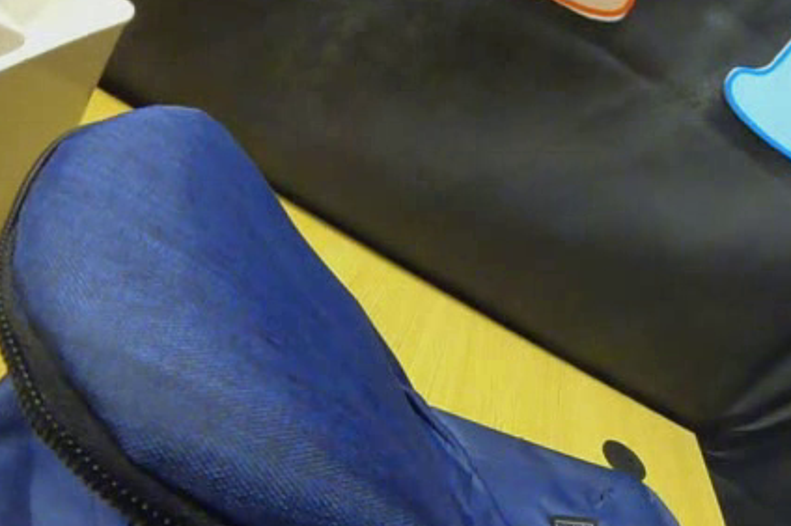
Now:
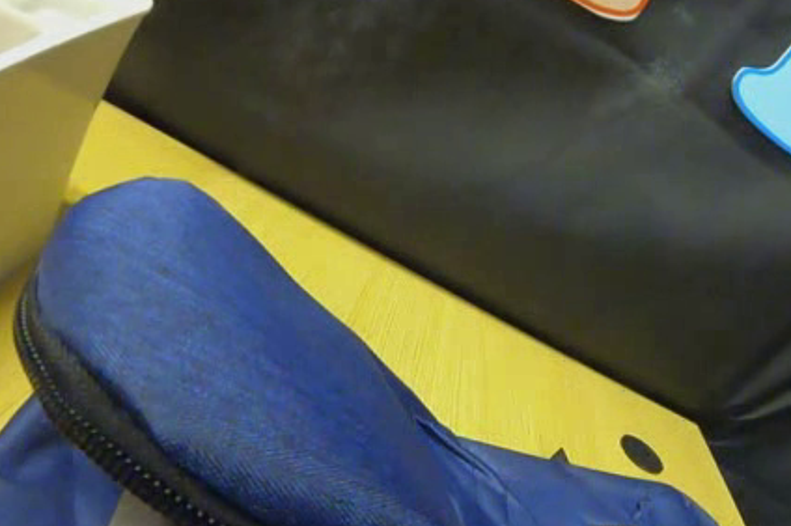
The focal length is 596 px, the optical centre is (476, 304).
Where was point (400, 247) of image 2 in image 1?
[391, 246]
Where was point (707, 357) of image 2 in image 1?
[706, 365]
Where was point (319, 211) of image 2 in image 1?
[315, 208]
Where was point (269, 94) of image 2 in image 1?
[267, 96]
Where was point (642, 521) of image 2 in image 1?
[602, 513]
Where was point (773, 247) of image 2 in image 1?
[771, 253]
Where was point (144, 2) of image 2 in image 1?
[126, 13]
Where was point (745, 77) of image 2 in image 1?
[738, 78]
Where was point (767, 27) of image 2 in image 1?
[762, 26]
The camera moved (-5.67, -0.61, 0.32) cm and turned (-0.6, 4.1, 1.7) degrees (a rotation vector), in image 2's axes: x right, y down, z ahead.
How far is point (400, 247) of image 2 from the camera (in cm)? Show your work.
Same point in image 1: (391, 246)
Lens distortion: too large to triangulate
Depth ≈ 61.0 cm
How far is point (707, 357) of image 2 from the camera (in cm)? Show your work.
Same point in image 1: (706, 365)
Lens distortion: too large to triangulate
Depth ≈ 68.8 cm
